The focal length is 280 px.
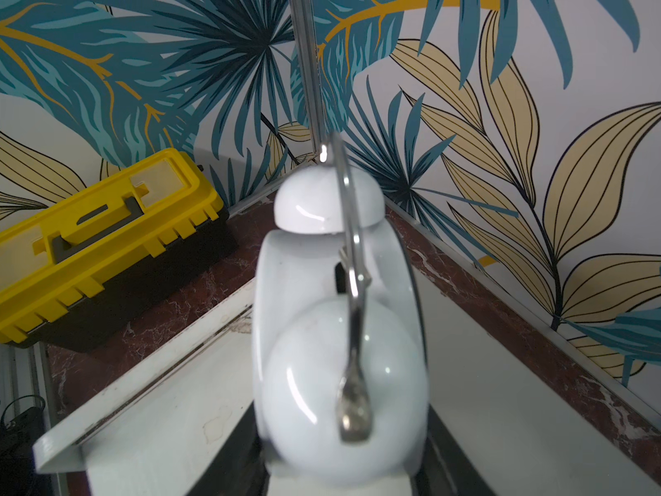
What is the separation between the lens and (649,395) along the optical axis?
0.409 m

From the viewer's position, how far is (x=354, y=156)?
705mm

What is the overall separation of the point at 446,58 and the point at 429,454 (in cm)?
46.3

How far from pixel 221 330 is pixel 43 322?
435 mm

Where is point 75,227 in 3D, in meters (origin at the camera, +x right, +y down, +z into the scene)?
(-0.402, -0.031, 0.450)

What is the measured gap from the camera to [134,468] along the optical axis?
0.139 meters

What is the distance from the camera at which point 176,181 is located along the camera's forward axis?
1.613 ft

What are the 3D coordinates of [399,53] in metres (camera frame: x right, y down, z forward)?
(0.113, -0.296, 0.449)

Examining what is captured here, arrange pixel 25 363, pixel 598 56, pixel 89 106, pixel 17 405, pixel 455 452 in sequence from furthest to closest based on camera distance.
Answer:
pixel 25 363 → pixel 17 405 → pixel 89 106 → pixel 598 56 → pixel 455 452

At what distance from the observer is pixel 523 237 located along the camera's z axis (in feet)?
1.455

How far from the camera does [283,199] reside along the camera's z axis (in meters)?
0.082

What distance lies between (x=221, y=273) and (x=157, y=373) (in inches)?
18.72

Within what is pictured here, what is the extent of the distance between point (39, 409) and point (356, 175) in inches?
26.76

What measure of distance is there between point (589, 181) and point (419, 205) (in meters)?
0.298

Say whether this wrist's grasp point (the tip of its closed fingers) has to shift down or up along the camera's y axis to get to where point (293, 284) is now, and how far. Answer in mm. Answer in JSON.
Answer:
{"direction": "up", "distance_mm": 40}

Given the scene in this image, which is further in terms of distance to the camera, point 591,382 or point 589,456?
point 591,382

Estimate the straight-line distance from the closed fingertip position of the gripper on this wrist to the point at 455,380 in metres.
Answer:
0.082

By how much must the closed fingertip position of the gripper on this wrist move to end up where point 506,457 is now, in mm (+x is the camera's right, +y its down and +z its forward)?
(77, 40, 30)

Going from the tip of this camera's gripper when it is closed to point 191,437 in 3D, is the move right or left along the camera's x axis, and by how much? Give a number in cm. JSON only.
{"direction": "left", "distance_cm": 7.3}

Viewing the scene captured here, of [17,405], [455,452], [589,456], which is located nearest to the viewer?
[455,452]

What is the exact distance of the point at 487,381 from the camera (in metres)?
0.144

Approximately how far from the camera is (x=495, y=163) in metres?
0.415

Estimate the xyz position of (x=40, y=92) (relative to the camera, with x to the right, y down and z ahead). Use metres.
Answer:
(-0.422, -0.211, 0.413)

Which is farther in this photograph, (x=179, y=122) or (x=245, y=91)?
(x=245, y=91)

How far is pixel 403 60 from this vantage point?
450 millimetres

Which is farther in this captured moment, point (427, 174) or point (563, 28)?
point (427, 174)

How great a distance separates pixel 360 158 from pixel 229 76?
32.7 centimetres
